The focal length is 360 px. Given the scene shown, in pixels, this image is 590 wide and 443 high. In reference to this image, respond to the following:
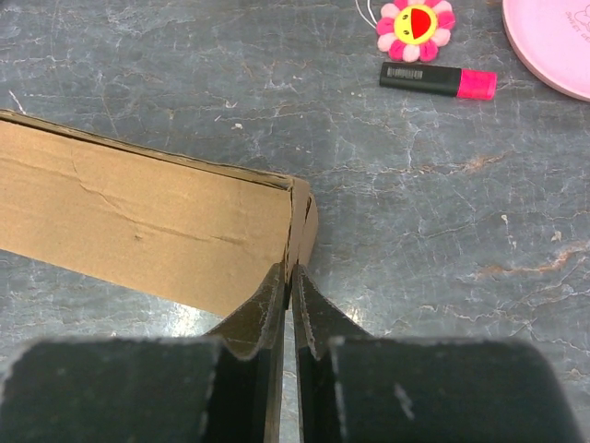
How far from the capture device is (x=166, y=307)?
0.34 metres

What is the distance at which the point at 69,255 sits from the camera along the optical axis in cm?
16.9

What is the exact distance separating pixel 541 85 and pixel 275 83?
0.26 m

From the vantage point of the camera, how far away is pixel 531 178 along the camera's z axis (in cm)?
33.1

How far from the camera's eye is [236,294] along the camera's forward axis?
161 millimetres

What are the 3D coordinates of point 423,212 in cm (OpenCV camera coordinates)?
(12.1, -0.9, 33.4)

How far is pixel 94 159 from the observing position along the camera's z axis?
17.2 centimetres

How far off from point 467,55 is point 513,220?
166 millimetres

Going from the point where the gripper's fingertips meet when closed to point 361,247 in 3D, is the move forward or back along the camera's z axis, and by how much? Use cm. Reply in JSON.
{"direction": "forward", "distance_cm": 18.4}

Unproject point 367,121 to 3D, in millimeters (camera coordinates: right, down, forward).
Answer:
(72, -98, 349)

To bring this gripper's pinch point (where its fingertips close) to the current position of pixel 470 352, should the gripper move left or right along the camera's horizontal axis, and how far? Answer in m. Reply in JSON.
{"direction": "right", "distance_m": 0.018}

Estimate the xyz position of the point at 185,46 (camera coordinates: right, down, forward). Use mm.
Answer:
(-112, -183, 374)

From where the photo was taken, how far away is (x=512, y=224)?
1.071 feet

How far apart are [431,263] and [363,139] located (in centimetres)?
13.2

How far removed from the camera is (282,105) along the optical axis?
357mm

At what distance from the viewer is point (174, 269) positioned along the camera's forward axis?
0.536 feet

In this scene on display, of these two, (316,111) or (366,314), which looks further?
(316,111)

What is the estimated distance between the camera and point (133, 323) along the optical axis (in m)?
0.34

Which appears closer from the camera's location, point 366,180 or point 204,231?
point 204,231

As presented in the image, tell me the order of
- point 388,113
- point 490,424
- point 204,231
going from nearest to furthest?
point 490,424
point 204,231
point 388,113

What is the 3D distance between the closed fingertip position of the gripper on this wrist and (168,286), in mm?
57

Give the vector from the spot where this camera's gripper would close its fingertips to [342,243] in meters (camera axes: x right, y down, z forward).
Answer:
(0.047, -0.001, 0.186)

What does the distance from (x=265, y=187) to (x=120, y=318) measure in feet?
0.83

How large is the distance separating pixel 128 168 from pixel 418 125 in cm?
27.3

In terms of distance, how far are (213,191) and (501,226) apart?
0.28 meters

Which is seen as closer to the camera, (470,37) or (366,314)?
(366,314)

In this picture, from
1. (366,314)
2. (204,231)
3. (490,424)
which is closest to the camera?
(490,424)
